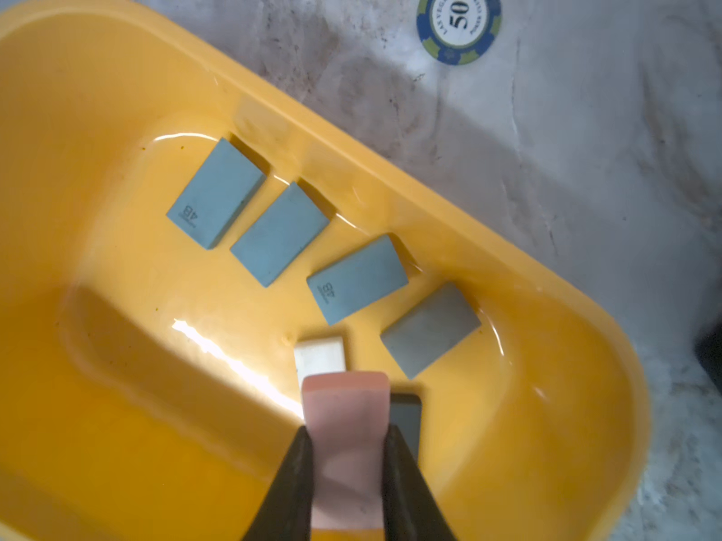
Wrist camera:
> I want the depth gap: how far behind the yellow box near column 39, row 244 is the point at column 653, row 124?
I'd say 30 millimetres.
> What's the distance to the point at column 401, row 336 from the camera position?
Estimated at 150 millimetres.
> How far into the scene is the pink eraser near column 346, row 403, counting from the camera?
Approximately 83 millimetres.
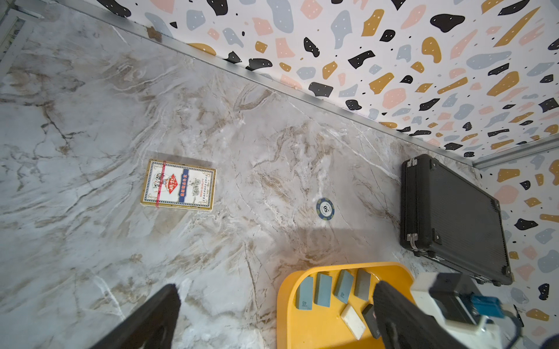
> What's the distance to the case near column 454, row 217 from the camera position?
Estimated at 424 millimetres.
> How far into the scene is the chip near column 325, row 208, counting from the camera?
Approximately 372 millimetres.
